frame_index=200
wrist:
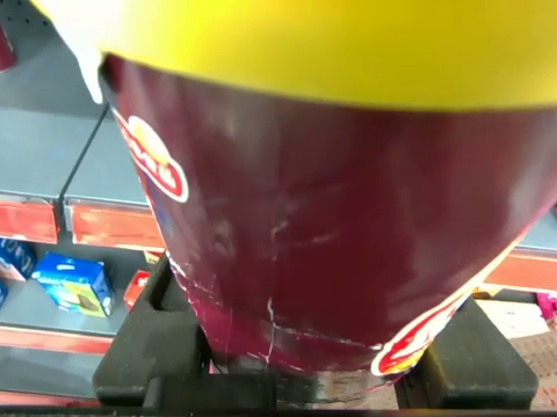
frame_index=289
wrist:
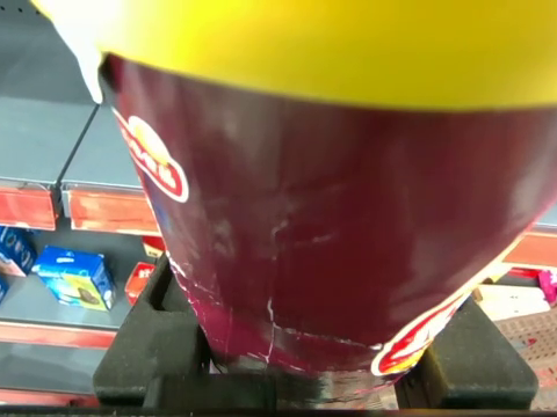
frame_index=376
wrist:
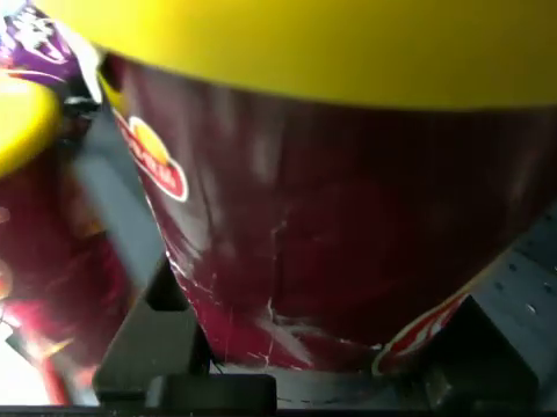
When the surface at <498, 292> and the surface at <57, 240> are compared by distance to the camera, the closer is the surface at <57, 240>.
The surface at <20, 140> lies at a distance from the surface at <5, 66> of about 356 mm.
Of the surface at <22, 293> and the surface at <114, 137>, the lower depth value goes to the surface at <22, 293>.
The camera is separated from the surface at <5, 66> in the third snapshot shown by 391 mm.
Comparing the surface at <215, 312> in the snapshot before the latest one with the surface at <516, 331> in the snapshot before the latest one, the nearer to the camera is the surface at <215, 312> in the snapshot before the latest one.
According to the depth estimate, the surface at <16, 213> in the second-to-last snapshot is 373 mm from the camera.
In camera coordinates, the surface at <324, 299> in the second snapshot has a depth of 58 mm.
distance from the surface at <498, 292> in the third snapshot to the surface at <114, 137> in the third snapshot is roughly 471 mm
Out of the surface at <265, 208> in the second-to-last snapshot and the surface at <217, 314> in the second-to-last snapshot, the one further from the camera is the surface at <217, 314> in the second-to-last snapshot.
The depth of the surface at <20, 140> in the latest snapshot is 127 mm.
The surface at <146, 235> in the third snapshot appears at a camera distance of 385 mm.
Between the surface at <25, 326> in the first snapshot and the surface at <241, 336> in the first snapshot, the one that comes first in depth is the surface at <241, 336> in the first snapshot.
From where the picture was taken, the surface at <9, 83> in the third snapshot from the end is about 467 mm away.
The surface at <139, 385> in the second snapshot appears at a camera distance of 69 mm.
